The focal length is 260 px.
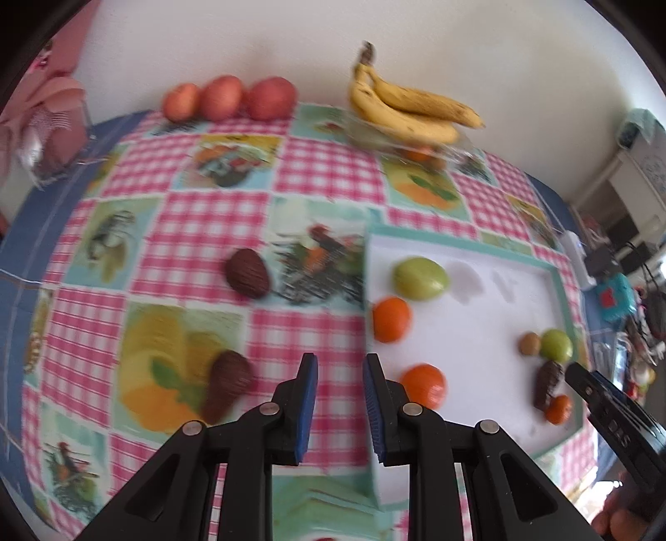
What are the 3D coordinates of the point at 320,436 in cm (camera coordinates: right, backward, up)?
(-1.2, -16.5, -10.4)

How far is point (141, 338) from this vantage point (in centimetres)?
16.3

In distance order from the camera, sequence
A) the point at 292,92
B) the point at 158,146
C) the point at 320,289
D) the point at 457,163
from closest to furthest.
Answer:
the point at 320,289, the point at 158,146, the point at 292,92, the point at 457,163

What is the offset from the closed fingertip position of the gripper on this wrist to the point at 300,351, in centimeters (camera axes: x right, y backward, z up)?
(-2.7, -5.8, -1.0)

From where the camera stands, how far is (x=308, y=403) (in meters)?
0.085

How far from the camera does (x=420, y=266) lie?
0.196 m

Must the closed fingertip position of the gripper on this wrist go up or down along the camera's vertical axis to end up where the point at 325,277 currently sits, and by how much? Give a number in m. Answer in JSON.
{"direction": "up", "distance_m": 0.048}

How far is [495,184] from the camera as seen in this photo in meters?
0.357

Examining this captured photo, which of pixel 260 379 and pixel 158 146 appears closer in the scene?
pixel 260 379

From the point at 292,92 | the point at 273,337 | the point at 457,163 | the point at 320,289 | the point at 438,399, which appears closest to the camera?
the point at 438,399

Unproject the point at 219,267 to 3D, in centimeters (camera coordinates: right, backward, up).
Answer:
(-10.1, -20.3, 2.2)

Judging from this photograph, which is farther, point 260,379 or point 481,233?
point 481,233

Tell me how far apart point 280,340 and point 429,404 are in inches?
4.70

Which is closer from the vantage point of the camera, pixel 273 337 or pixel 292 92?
pixel 273 337

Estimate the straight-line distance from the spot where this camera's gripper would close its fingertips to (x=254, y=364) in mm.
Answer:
80

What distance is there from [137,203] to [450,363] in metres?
0.362

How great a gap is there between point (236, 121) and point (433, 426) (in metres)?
0.419

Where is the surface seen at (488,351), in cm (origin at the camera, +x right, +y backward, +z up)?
(14.8, -21.6, -5.7)

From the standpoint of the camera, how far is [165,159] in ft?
0.779

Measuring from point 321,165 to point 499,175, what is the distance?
34.8 centimetres

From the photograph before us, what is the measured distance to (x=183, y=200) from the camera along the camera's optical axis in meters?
0.220

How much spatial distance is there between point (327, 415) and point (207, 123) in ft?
1.349

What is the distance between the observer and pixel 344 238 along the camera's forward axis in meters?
0.238

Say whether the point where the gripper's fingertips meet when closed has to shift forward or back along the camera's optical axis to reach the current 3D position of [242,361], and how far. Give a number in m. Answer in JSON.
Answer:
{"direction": "forward", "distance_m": 0.023}

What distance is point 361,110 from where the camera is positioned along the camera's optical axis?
9.63 inches

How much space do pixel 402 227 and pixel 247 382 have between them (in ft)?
0.583

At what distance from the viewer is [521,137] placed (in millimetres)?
356
